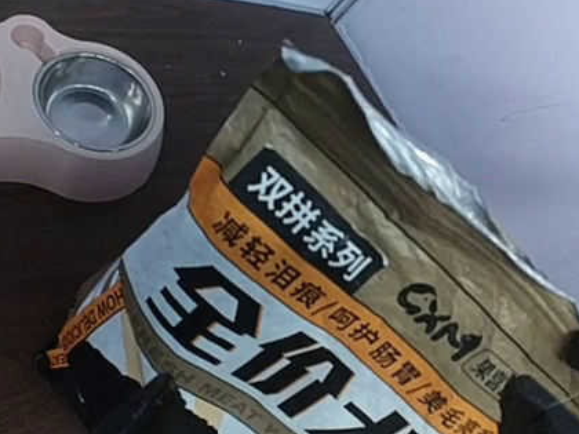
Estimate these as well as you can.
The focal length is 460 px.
Is the pink double bowl located at (14, 101) beyond where the jaws end up after a 0.33 meters advance along their pointing direction? Yes or no?
Answer:
no
For the fingers to point straight at the pink double bowl located at (14, 101), how much horizontal and vertical travel is needed in meters? Positive means right and up.
Answer:
[-0.272, 0.004]
